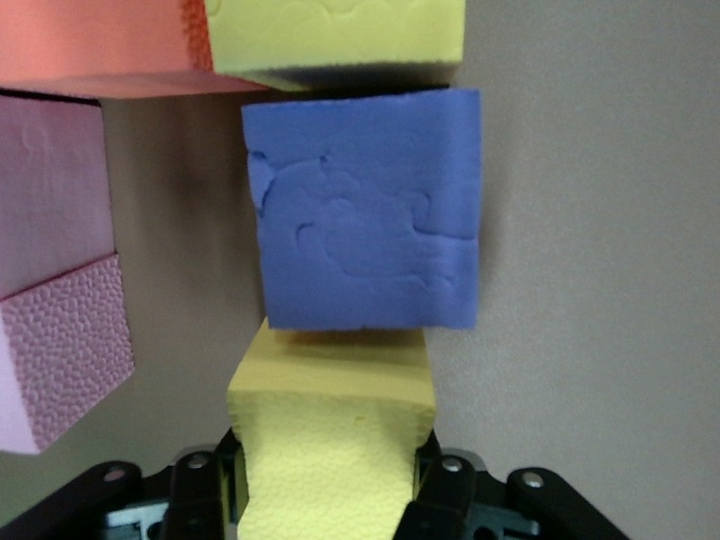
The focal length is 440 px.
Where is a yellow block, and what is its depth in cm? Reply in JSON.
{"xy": [334, 433], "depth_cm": 11.9}
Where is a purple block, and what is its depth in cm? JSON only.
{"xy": [366, 214], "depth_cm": 11.2}
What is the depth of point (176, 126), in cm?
17.0
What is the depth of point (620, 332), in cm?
17.1
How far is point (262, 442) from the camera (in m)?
0.12
